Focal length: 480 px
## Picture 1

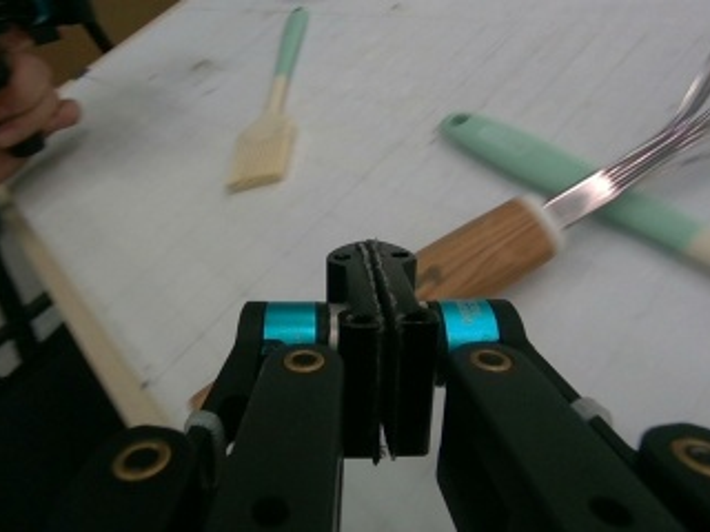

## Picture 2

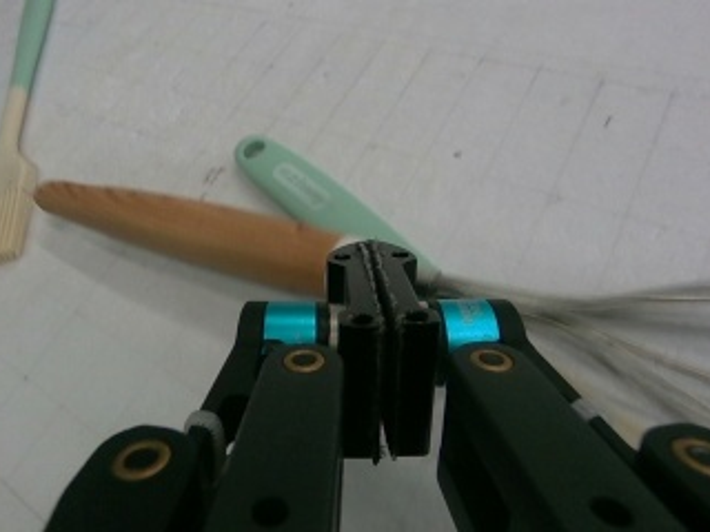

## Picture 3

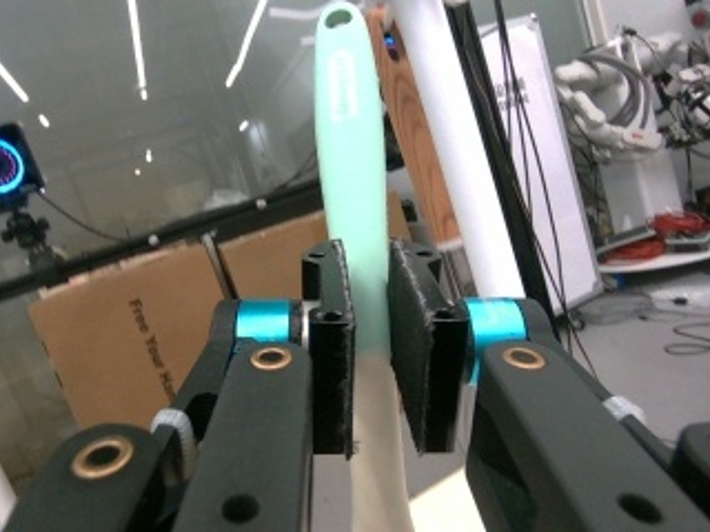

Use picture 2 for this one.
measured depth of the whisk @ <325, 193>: 0.151 meters
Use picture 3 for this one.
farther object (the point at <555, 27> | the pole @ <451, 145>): The point at <555, 27>
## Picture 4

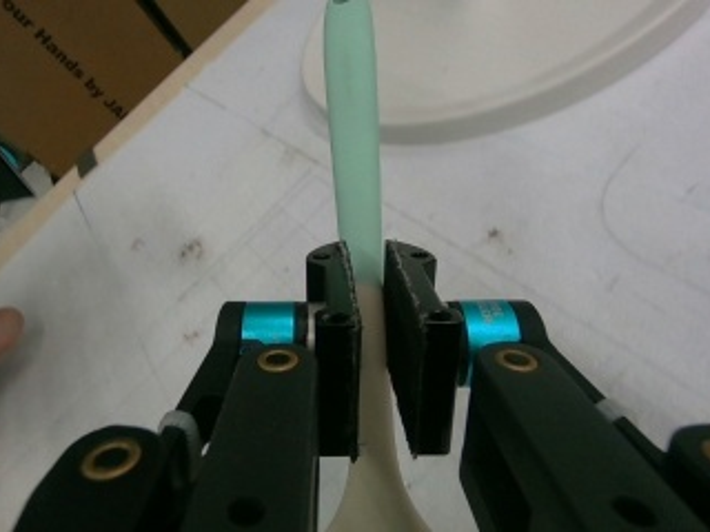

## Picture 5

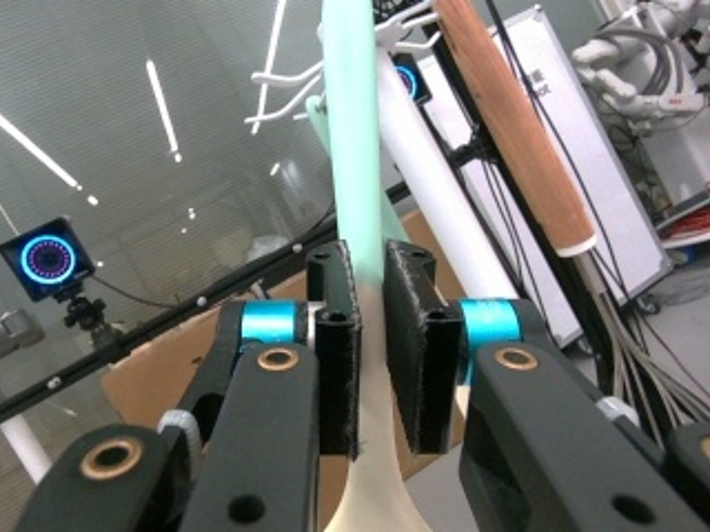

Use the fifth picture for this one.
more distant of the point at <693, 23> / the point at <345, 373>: The point at <693, 23>
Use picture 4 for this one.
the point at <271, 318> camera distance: 0.083 meters
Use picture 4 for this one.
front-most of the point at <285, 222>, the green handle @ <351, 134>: The green handle @ <351, 134>
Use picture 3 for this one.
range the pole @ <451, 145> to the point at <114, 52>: 2.616 meters
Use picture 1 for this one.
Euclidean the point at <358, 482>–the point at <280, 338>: 0.070 meters
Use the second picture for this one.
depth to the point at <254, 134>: 0.172 meters
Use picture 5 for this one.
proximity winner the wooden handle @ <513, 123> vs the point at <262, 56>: The wooden handle @ <513, 123>
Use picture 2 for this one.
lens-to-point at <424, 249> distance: 0.138 meters
